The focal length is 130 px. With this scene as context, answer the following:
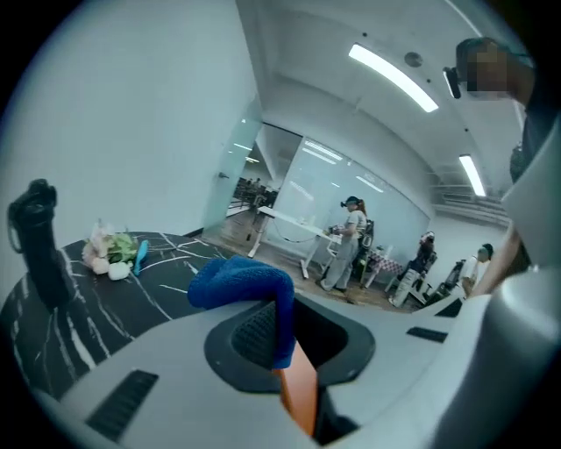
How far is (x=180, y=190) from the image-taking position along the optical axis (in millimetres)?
1169

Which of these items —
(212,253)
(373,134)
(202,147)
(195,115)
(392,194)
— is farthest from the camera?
(392,194)

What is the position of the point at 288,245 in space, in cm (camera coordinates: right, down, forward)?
(12.8, 36.0, 266.7)

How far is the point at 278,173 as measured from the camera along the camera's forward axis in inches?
106.79

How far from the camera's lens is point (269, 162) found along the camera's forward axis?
2666mm

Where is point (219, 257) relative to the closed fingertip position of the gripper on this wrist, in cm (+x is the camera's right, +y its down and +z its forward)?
(-25.3, 6.3, 37.1)

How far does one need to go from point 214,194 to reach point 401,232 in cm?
405.7

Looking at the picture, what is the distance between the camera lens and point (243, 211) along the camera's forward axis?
3.63 meters

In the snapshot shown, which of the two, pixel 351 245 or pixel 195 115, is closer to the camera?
pixel 195 115

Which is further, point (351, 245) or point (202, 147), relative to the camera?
point (351, 245)

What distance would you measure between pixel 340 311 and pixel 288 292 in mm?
39

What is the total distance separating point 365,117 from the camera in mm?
1998

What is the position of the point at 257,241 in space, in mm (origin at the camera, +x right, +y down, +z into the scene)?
(-442, 249, 2289)

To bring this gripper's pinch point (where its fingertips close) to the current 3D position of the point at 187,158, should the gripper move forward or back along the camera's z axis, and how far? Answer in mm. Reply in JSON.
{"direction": "forward", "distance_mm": 956}

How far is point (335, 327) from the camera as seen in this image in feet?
0.20

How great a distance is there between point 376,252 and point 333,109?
3.12 m

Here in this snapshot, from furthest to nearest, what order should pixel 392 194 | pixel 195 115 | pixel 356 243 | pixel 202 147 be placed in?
pixel 392 194 > pixel 356 243 > pixel 202 147 > pixel 195 115

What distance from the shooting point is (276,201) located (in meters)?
2.71

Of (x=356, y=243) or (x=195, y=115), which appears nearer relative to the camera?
(x=195, y=115)

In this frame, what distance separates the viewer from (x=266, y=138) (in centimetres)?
249.7

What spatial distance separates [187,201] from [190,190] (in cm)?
12.9

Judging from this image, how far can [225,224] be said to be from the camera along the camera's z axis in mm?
2832

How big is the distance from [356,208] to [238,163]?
2.14 m

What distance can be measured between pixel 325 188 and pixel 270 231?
142.2cm

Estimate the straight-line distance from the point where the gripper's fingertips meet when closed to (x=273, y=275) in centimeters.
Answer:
2.8

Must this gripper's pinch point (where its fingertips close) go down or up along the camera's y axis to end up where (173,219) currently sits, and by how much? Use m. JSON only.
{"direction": "up", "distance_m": 0.140}

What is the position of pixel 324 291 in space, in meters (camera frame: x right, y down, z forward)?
(0.661, 1.006, 1.908)
